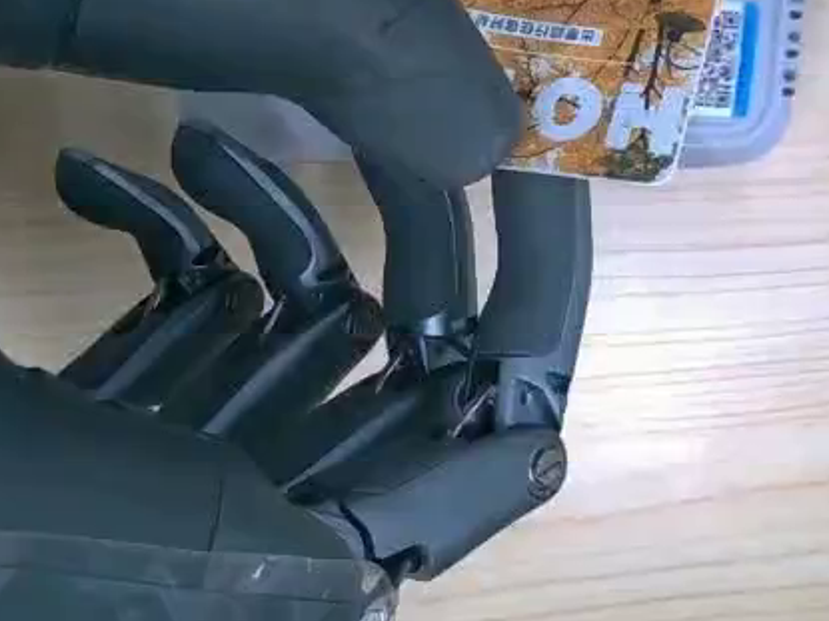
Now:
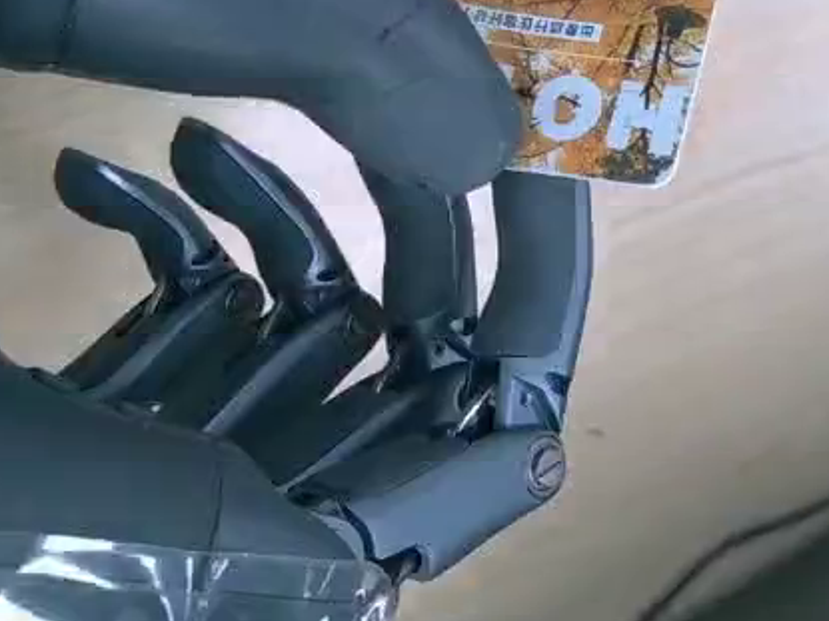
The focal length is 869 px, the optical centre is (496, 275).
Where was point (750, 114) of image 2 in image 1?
out of view
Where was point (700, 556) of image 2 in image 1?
out of view
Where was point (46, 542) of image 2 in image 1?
moved
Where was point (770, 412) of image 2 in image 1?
out of view
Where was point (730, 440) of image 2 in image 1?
out of view
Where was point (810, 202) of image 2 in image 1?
out of view
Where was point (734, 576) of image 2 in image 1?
out of view
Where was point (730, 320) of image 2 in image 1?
out of view
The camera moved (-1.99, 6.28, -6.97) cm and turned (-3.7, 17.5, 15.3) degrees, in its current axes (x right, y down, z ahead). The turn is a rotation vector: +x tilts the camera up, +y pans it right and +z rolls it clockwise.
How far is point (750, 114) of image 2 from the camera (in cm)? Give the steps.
Same point in image 1: out of view, so can't triangulate
Depth by eye ≈ 33.8 cm
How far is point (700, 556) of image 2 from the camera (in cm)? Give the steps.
Same point in image 1: out of view, so can't triangulate
Depth by eye ≈ 40.1 cm
